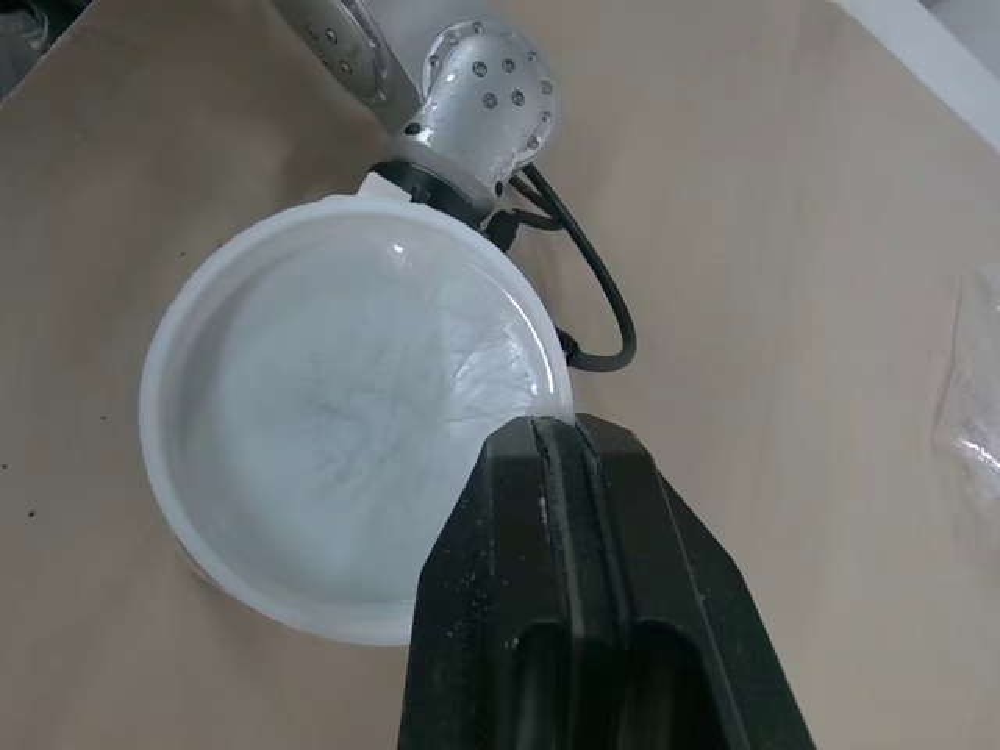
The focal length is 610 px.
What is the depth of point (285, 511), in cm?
9.9
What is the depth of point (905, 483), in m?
0.389
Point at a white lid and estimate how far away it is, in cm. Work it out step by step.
Position in the image: (338, 360)
Opposite edges: (212, 576), (469, 229)
Size in the image = sqrt((469 - 212)**2 + (576 - 229)**2) = 432 px
Actual size ~ 6.7 cm
Distance = focal length * actual size / size in the image = 610 * 6.7 / 432 = 9.5 cm
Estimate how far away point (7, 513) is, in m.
0.188
